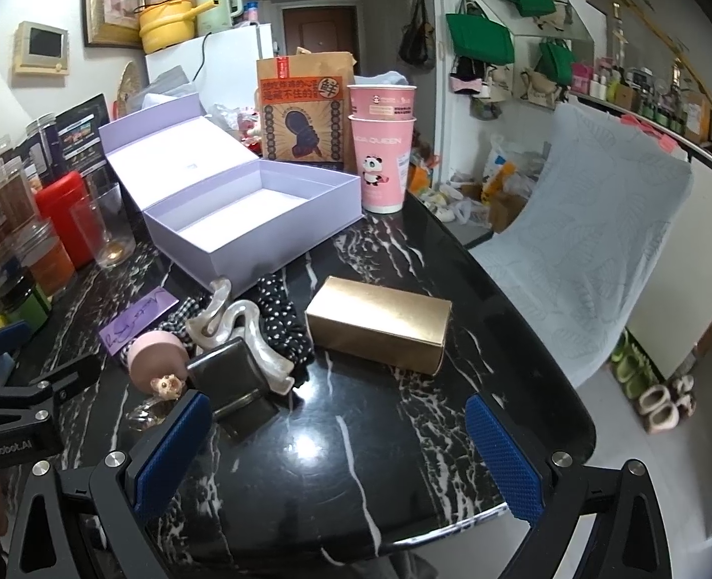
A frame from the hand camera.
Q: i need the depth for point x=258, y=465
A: ~0.162m.
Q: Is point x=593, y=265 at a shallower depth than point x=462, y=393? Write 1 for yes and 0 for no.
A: 0
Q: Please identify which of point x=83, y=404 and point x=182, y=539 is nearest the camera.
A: Point x=182, y=539.
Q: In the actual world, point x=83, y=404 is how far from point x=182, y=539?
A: ~0.161m.
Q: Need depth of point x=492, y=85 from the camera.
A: ~1.569m.
